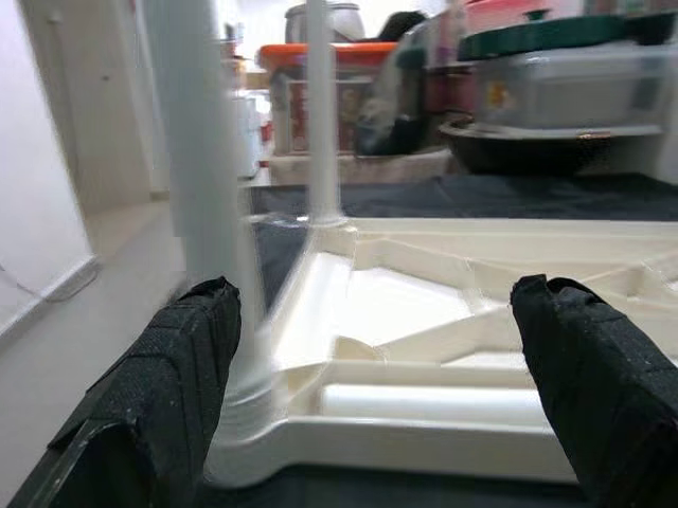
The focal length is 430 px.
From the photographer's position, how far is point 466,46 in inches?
36.90

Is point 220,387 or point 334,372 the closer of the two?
point 220,387

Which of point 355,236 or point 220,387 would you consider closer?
point 220,387

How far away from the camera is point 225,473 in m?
0.222

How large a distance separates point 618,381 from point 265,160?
1160mm

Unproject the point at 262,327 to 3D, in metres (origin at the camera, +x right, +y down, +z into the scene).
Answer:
(-0.039, 0.038, 0.206)

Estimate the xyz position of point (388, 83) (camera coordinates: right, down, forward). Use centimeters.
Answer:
(12.0, -44.1, 115.2)

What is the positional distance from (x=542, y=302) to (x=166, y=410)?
0.246 ft

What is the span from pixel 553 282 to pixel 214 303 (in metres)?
0.074

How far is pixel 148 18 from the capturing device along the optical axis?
15.1 centimetres

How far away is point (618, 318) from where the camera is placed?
78 millimetres

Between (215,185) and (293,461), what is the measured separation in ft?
0.513

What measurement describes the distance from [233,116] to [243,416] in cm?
13.8

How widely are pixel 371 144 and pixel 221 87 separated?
1.044 metres

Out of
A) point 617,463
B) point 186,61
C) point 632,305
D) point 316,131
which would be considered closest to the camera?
point 617,463

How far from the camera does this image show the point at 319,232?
0.529 meters

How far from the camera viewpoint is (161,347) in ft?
0.235

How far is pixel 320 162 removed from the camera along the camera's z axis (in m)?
0.512

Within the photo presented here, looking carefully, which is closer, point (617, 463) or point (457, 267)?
point (617, 463)

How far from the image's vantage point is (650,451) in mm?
61

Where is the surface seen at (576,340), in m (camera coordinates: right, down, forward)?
(0.042, 0.017, 0.078)

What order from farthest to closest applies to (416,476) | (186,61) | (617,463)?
(416,476) > (186,61) > (617,463)

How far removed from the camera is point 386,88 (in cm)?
115.7
